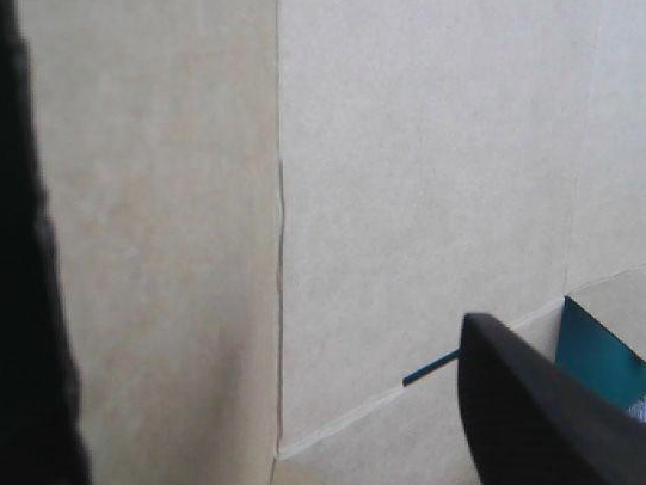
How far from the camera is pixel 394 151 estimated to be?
0.633 ft

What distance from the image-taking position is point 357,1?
16.2cm

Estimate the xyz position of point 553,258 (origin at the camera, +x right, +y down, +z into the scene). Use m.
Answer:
(0.114, 0.008, 0.296)

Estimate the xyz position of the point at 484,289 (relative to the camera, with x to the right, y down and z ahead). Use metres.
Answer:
(0.071, 0.021, 0.262)

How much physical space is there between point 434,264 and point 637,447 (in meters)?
0.158

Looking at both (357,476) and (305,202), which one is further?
(357,476)

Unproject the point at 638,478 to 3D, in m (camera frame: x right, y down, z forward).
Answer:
(0.034, 0.025, 0.067)

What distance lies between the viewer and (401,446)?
0.851ft

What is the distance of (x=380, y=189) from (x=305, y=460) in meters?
0.101

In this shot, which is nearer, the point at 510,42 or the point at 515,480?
the point at 515,480

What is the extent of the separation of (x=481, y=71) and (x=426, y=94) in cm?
2.9

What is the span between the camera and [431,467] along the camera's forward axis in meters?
0.283

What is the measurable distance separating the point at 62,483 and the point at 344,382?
0.155 meters

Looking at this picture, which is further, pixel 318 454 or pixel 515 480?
pixel 318 454

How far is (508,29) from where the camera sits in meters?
0.211

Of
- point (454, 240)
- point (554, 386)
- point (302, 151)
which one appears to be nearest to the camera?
point (554, 386)

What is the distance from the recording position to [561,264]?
11.98 inches

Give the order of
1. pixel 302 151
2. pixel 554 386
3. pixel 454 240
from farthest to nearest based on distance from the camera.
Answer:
pixel 454 240, pixel 302 151, pixel 554 386

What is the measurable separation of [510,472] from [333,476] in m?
0.147

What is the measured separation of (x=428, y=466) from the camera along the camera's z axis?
0.281m

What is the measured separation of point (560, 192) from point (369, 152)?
0.439 feet

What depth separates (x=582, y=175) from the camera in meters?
0.287

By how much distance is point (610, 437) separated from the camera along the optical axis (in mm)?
76
